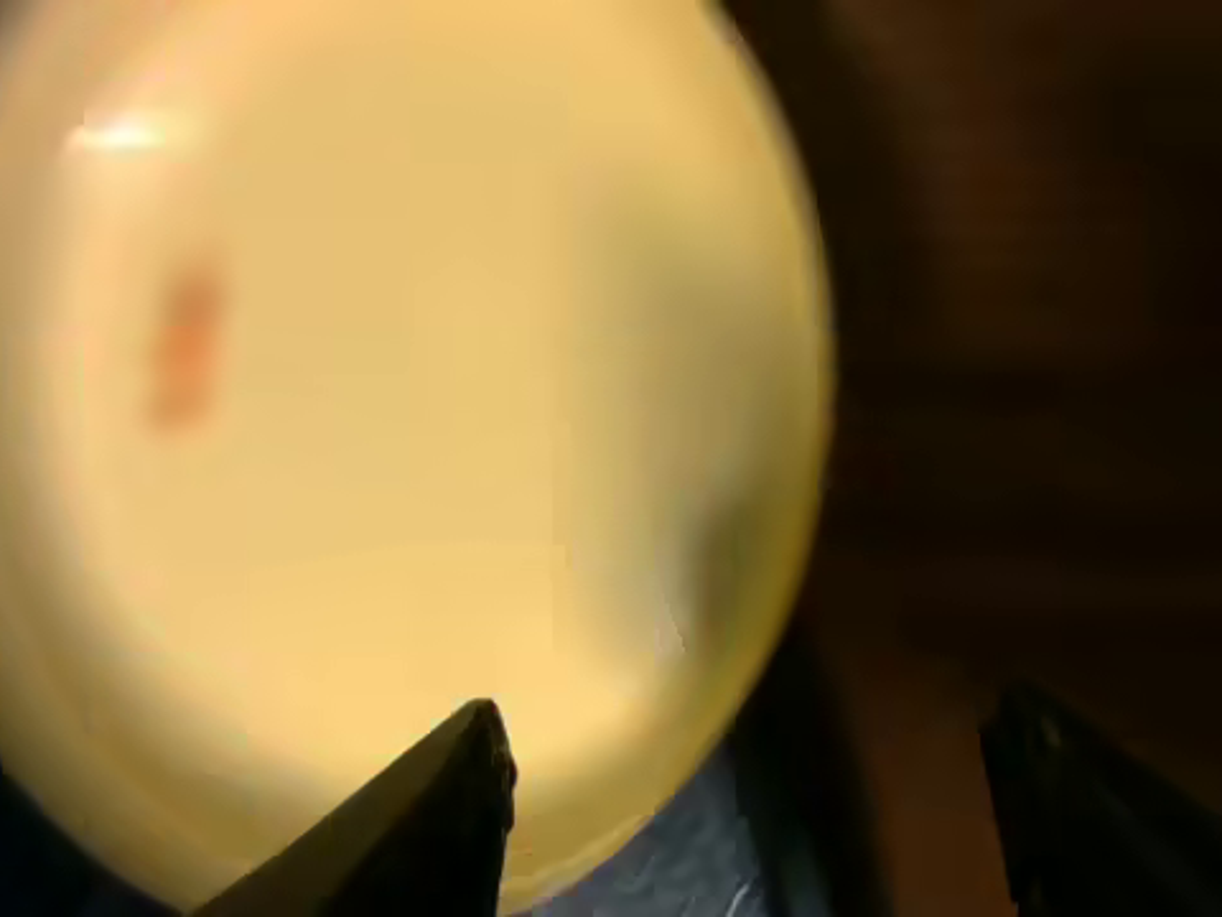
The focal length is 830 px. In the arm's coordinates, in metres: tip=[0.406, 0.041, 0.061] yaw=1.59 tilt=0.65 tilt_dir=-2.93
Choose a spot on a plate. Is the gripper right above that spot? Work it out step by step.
Plate: at (355, 434)
Going straight down, the gripper lands at: (777, 706)
Gap right in the picture: about -0.087 m
Gap up in the picture: about 0.054 m
Picture right, in the arm's axes = (cos(yaw), sin(yaw)) = (cos(1.59), sin(1.59)) = (-0.019, 1.000)
Picture up, in the arm's axes = (-sin(yaw), cos(yaw)) = (-1.000, -0.019)
Move = gap right * picture right + gap up * picture up = -0.087 * (-0.019, 1.000) + 0.054 * (-1.000, -0.019) = (-0.052, -0.088) m
Goal = tip + move = (0.406, 0.041) + (-0.052, -0.088) = (0.354, -0.047) m
Distance to move = sqrt((-0.052)^2 + (-0.088)^2) = 0.102 m
Lined up (within 0.02 m)? 0.102 >= 0.02, so no
